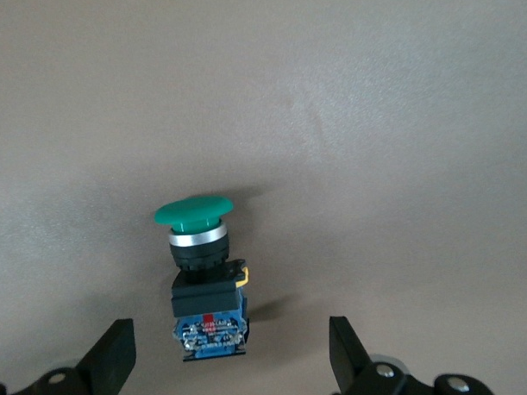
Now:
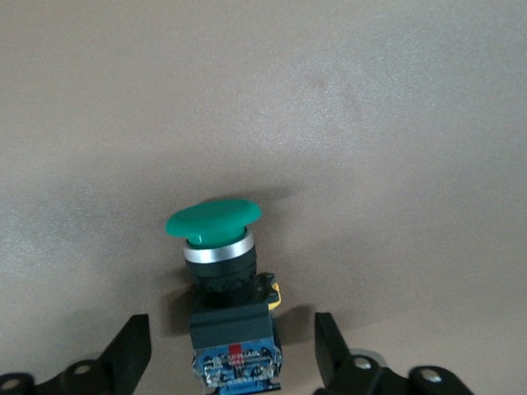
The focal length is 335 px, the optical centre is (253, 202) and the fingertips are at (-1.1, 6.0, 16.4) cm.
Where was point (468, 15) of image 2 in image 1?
[413, 47]
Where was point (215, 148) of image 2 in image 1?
[199, 153]
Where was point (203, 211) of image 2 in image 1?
[186, 204]
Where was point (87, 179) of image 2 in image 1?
[92, 176]
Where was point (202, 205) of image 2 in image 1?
[186, 200]
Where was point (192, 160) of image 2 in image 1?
[180, 163]
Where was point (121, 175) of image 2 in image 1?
[120, 174]
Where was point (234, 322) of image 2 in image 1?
[207, 295]
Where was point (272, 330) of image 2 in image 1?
[241, 305]
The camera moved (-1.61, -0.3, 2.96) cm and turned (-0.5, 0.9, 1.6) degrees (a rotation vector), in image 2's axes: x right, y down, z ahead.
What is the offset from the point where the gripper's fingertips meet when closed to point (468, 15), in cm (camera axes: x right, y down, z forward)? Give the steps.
Same point in image 1: (413, 47)
Lens distortion: small
Corrected for the turn = (413, 47) rotated by (0.5, -0.9, -1.6) degrees = (403, 40)
Shift in x = 403 - 468 = -65 px
Pixels from centre = 403 - 253 = 150 px
Depth = (focal length * move right - pixels from centre * move ahead) / shift = (335 * (-1.61) - 150 * 2.96) / (-65) = (-539.35 - 444) / (-65) = -983.35 / (-65) = 15.1 cm
Right of the camera = (x - centre x) * depth / focal length = (468 - 253) * 15.1 / 335 = 9.7 cm
Down from the camera = (y - centre y) * depth / focal length = (15 - 202) * 15.1 / 335 = -8.4 cm
From the fingertips = (right, down, depth) - fingertips = (9.7, -8.4, 15.1) - (-1.1, 6.0, 16.4) = (10.8, -14.4, -1.3) cm
Between the fingers? no
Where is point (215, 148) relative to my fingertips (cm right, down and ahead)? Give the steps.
Same point in image 1: (199, 153)
Lens distortion: small
Corrected for the turn = (199, 153) rotated by (0.5, -0.9, -1.6) degrees = (192, 151)
Shift in x = 192 - 215 = -23 px
Pixels from centre = 192 - 253 = -61 px
Depth = (focal length * move right - pixels from centre * move ahead) / shift = (335 * (-1.61) - (-61) * 2.96) / (-23) = (-539.35 - (-180.56)) / (-23) = -358.79 / (-23) = 15.6 cm
Right of the camera = (x - centre x) * depth / focal length = (215 - 253) * 15.6 / 335 = -1.8 cm
Down from the camera = (y - centre y) * depth / focal length = (148 - 202) * 15.6 / 335 = -2.5 cm
From the fingertips = (right, down, depth) - fingertips = (-1.8, -2.5, 15.6) - (-1.1, 6.0, 16.4) = (-0.7, -8.5, -0.8) cm
Between the fingers? no
